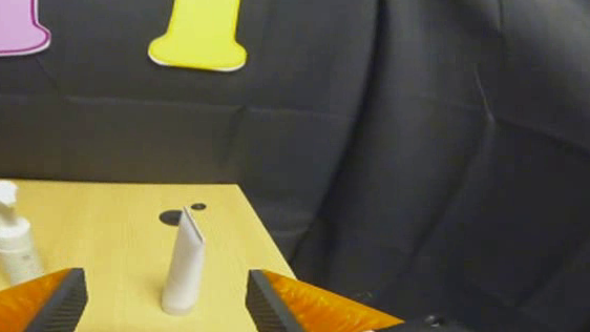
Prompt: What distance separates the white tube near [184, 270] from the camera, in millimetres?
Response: approx. 256 mm

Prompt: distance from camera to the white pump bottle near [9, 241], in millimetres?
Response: approx. 188 mm

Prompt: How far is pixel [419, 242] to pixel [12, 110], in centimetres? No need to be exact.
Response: approx. 87 cm

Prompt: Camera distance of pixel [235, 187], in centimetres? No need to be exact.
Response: approx. 64 cm

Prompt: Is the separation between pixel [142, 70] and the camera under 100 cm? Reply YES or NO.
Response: YES

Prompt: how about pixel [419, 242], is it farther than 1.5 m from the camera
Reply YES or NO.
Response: NO

